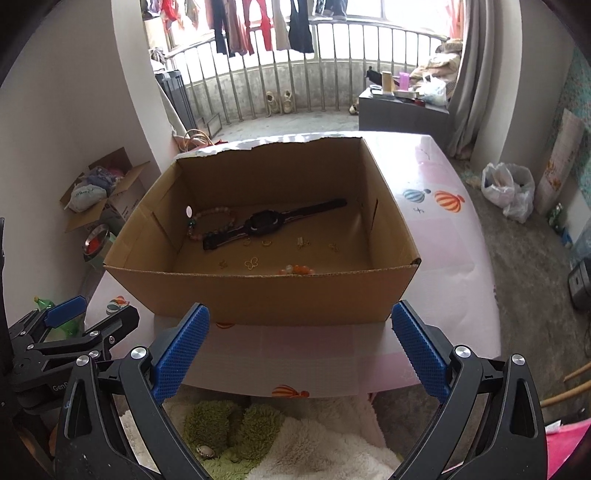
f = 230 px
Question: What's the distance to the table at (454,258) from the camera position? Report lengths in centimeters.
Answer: Maybe 26.9 centimeters.

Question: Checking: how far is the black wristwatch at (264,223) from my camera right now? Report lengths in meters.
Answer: About 0.325 meters from the camera.

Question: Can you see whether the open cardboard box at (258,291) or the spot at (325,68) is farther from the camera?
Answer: Farther: the spot at (325,68)

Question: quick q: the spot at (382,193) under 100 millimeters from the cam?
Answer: No

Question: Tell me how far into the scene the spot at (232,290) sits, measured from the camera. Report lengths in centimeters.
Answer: 17.5 centimeters, roughly.

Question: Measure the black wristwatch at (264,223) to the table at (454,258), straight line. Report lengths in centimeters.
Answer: Roughly 28.0 centimeters in a straight line.

